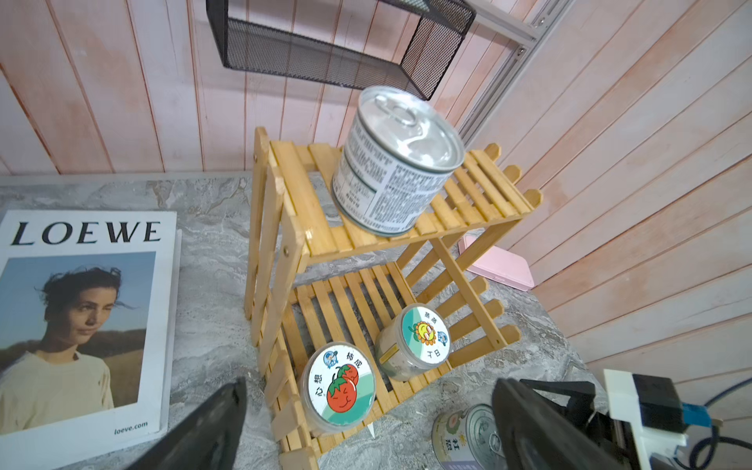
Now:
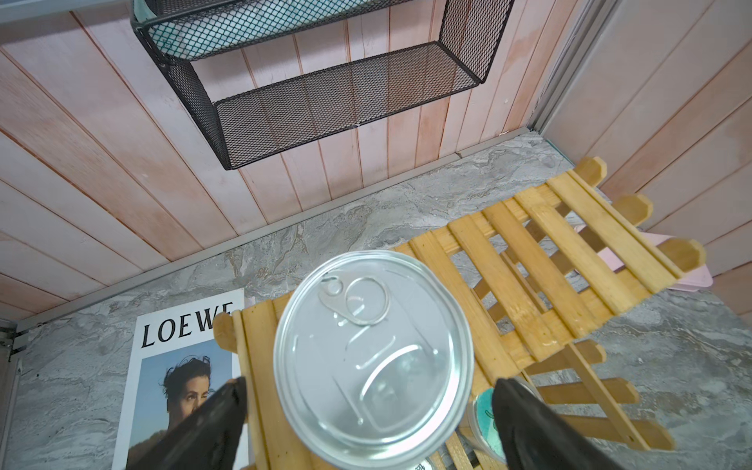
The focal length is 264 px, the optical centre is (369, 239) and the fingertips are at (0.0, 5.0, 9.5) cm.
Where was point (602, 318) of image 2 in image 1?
[499, 216]
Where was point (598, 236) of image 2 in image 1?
[496, 183]
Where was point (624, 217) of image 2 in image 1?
[508, 178]
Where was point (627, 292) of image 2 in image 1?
[509, 208]
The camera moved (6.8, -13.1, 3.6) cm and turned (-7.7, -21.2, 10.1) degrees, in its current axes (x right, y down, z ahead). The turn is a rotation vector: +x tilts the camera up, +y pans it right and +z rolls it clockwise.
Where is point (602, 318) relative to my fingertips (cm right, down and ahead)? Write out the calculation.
Same point in image 1: (499, 216)
Lens distortion: small
Corrected for the turn = (499, 216) rotated by (7.7, 21.2, -10.1) degrees = (651, 124)
Shift in y = 124 − 318 = -194 px
Pixels from centre = 124 − 239 = -115 px
Depth = (focal length × move down − pixels from centre × move ahead) ÷ shift = (264 × (-13.1) − (-115) × 3.6) ÷ (-194) = (-3458.4 − (-414)) ÷ (-194) = -3044.4 ÷ (-194) = 15.7 cm
Right of the camera ≈ 14.0 cm
Down from the camera ≈ 4.4 cm
Offset = (right, down, depth) − fingertips = (14.0, 4.4, 15.7) − (0.0, 5.0, 9.5) = (14.0, -0.6, 6.2) cm
Between the fingers? no
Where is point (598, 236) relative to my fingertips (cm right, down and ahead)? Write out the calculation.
Same point in image 1: (496, 183)
Lens distortion: small
Corrected for the turn = (496, 183) rotated by (7.7, 21.2, -10.1) degrees = (641, 79)
Shift in y = 79 − 236 = -157 px
Pixels from centre = 79 − 239 = -160 px
Depth = (focal length × move down − pixels from centre × move ahead) ÷ shift = (264 × (-13.1) − (-160) × 3.6) ÷ (-157) = (-3458.4 − (-576)) ÷ (-157) = -2882.4 ÷ (-157) = 18.4 cm
Right of the camera = (x − centre x) × depth ÷ focal length = (598 − 369) × 18.4 ÷ 264 = 16.0 cm
Down from the camera = (y − centre y) × depth ÷ focal length = (236 − 239) × 18.4 ÷ 264 = -0.2 cm
Offset = (right, down, depth) − fingertips = (16.0, -0.2, 18.4) − (0.0, 5.0, 9.5) = (16.0, -5.2, 8.9) cm
Between the fingers? no
